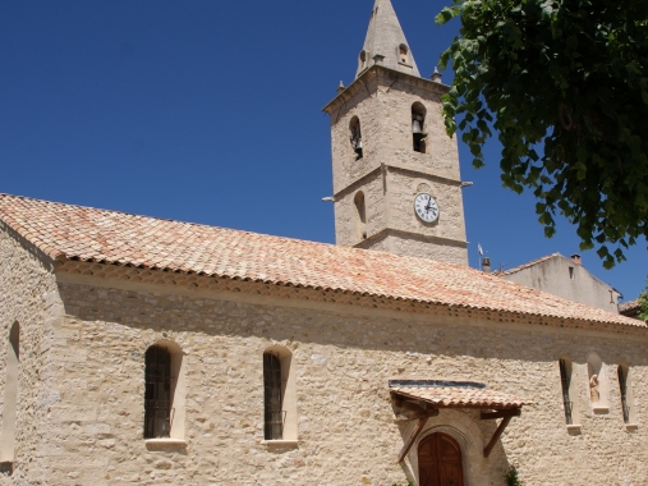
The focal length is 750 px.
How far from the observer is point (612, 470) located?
718 inches

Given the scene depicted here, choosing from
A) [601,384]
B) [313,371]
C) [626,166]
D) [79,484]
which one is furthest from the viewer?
[601,384]

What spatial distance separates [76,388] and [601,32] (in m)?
8.95

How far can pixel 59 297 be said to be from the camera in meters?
11.9

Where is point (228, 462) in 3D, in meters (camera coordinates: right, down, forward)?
(-1.60, 3.67, 12.64)

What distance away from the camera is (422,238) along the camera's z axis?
2462 centimetres

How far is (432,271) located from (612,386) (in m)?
5.55

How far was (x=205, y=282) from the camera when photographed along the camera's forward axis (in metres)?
13.2

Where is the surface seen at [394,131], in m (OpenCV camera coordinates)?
(2.37, -3.76, 25.08)

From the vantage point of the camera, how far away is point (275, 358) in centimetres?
1418

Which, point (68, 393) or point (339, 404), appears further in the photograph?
point (339, 404)

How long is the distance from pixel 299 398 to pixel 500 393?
498 cm

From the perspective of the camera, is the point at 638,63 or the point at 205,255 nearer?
the point at 638,63

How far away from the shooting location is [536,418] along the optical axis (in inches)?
671

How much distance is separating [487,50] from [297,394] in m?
8.03

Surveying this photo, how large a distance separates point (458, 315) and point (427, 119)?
1164cm

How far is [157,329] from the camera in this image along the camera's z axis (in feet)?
41.7

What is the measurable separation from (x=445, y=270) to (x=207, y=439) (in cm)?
979

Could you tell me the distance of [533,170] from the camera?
800 centimetres

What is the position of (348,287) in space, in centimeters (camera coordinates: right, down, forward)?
(49, 88, 1489)

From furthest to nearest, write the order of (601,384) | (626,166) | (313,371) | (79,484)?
(601,384), (313,371), (79,484), (626,166)

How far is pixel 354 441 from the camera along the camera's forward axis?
14.1 metres

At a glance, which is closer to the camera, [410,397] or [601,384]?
[410,397]
